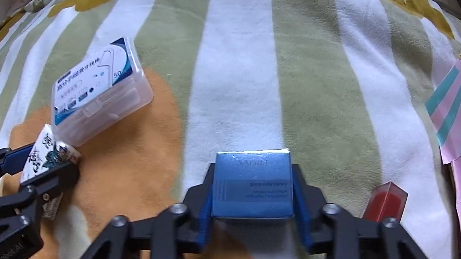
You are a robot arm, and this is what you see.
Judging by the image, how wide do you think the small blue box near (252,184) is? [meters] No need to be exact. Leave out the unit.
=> 0.04
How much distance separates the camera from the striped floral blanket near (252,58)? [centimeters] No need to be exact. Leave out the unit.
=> 16
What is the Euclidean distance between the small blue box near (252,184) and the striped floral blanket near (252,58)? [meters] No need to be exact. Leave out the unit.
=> 0.11
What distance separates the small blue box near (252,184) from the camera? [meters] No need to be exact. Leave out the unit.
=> 0.09
